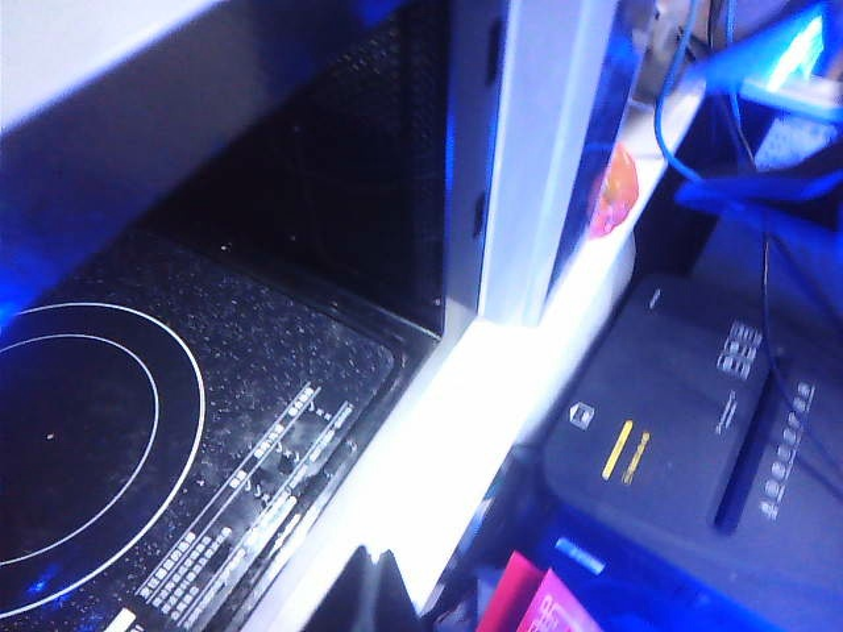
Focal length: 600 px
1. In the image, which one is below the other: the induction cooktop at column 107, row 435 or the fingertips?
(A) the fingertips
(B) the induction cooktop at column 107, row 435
A
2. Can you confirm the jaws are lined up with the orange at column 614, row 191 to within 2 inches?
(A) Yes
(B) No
B
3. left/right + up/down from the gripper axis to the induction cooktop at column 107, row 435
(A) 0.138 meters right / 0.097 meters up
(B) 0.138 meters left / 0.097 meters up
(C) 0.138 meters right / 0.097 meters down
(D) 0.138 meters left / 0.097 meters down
D
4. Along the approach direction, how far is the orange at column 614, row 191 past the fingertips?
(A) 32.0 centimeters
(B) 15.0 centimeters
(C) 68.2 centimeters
A
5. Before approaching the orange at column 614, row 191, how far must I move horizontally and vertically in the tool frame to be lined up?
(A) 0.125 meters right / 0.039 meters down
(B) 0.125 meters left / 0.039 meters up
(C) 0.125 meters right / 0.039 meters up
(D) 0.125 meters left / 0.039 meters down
A
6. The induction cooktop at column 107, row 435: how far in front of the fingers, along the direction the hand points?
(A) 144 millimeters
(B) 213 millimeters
A
